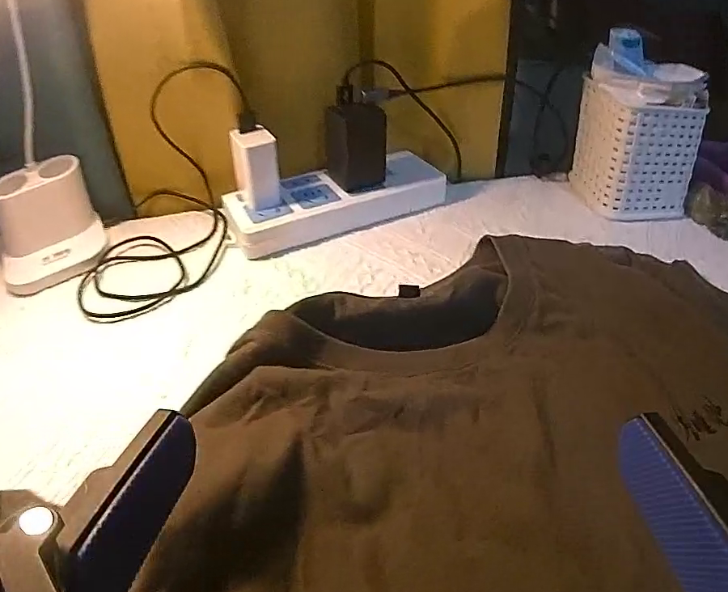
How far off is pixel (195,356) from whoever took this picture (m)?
0.303 meters.
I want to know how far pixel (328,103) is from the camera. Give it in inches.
16.0 inches.
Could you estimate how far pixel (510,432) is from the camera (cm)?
24.6 centimeters.
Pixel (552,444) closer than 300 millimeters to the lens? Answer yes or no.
Yes.
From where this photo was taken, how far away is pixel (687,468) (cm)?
7.5 centimeters.
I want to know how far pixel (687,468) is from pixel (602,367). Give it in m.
0.213 meters.
